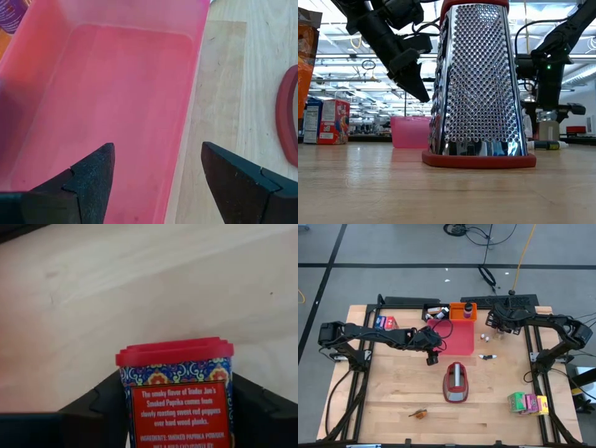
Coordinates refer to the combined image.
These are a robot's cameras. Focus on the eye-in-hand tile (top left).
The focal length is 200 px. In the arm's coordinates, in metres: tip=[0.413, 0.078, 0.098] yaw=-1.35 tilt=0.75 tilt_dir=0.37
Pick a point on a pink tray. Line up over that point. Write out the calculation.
Pink tray: pixel (93, 93)
Where the gripper would land: (163, 171)
Offset right in the image ≈ -0.079 m
Offset up in the image ≈ 0.091 m
Image right, in the arm's axes = (cos(yaw), sin(yaw)) = (cos(-1.35), sin(-1.35)) = (0.219, -0.976)
Image up, in the arm's axes = (-sin(yaw), cos(yaw)) = (0.976, 0.219)
Move = offset right * image right + offset up * image up = -0.079 * (0.219, -0.976) + 0.091 * (0.976, 0.219) = (0.072, 0.097) m
New position = tip + move = (0.413, 0.078) + (0.072, 0.097) = (0.485, 0.175) m
Distance to move = sqrt(0.072^2 + 0.097^2) = 0.121 m
Lined up to begin with (within 0.02 m)? 0.121 >= 0.02, so no
